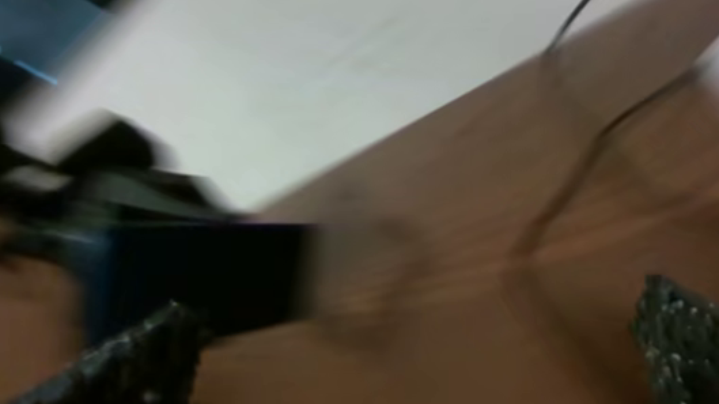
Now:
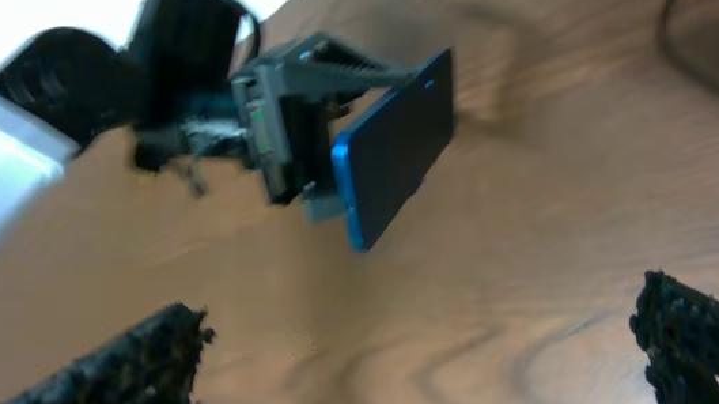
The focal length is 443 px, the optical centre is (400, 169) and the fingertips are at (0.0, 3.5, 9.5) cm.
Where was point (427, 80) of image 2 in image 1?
[252, 231]
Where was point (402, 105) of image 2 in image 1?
[204, 235]
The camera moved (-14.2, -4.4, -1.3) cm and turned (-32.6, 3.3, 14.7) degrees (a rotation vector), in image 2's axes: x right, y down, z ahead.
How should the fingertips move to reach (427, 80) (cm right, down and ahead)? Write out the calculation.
In image 1: (252, 231)
Lens distortion: small
With the camera's turn undone = (252, 231) rotated by (32.6, -3.3, -14.7) degrees = (200, 12)
Disparity in x = 200 - 427 = -227 px
Pixels from centre = 200 - 400 = -200 px
Depth = (focal length · move right - pixels from centre · move ahead) / disparity = (443 · (-14.2) - (-200) · (-1.3)) / (-227) = (-6290.6 - 260) / (-227) = -6550.6 / (-227) = 28.9 cm
Right of the camera = (x - centre x) · depth / focal length = (427 - 400) · 28.9 / 443 = 1.8 cm
Down from the camera = (y - centre y) · depth / focal length = (80 - 169) · 28.9 / 443 = -5.8 cm
Offset = (right, down, depth) - fingertips = (1.8, -5.8, 28.9) - (0.0, 3.5, 9.5) = (1.8, -9.3, 19.4) cm
Between the fingers? no
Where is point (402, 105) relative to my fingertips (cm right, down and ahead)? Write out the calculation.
In image 1: (204, 235)
Lens distortion: small
With the camera's turn undone = (204, 235) rotated by (32.6, -3.3, -14.7) degrees = (153, 30)
Disparity in x = 153 - 402 = -249 px
Pixels from centre = 153 - 400 = -247 px
Depth = (focal length · move right - pixels from centre · move ahead) / disparity = (443 · (-14.2) - (-247) · (-1.3)) / (-249) = (-6290.6 - 321.1) / (-249) = -6611.7 / (-249) = 26.6 cm
Right of the camera = (x - centre x) · depth / focal length = (402 - 400) · 26.6 / 443 = 0.1 cm
Down from the camera = (y - centre y) · depth / focal length = (105 - 169) · 26.6 / 443 = -3.8 cm
Offset = (right, down, depth) - fingertips = (0.1, -3.8, 26.6) - (0.0, 3.5, 9.5) = (0.1, -7.3, 17.1) cm
Between the fingers? no
